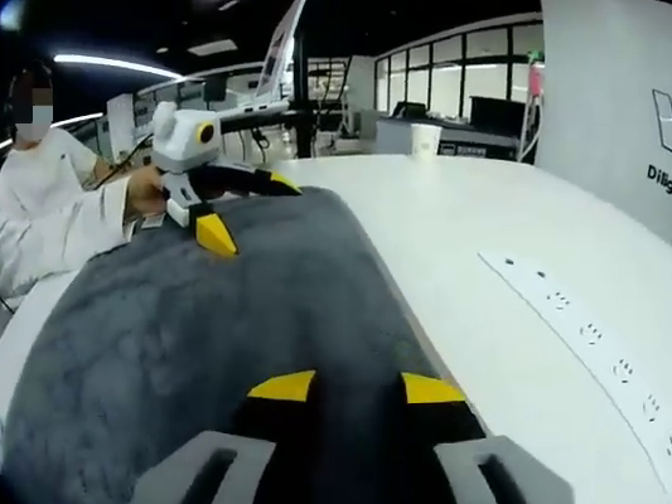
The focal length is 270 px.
Prompt: Give me the range from the camera to the spot at [496, 122]. Give it in mm. Number only.
Response: 2512

Prompt: Which one is closer up, the spot at [492, 372] or the spot at [203, 246]?
Response: spot at [492, 372]

Prompt: Distance of the spot at [126, 255] from the lens in mm? Number only.
Response: 227

Prompt: Depth of the spot at [330, 213] from the viewer in mm? Number only.
Response: 286

Prompt: depth of the spot at [269, 261]
Give it in mm. Number only.
Response: 210

Prompt: From this vantage point, how far off is the spot at [518, 422] in mm? Number only.
Response: 87

